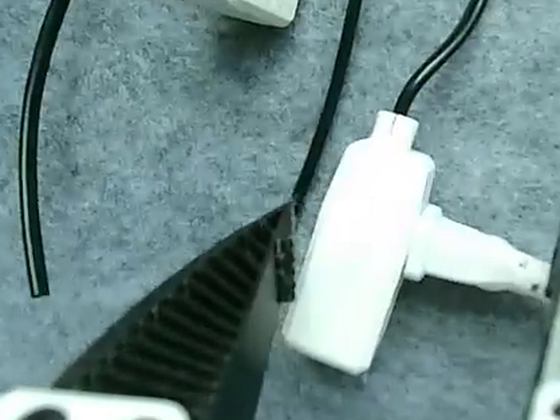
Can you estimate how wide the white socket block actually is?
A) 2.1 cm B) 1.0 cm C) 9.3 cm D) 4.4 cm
A
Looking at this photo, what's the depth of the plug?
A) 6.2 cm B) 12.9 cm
B
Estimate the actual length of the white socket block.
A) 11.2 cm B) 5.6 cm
B
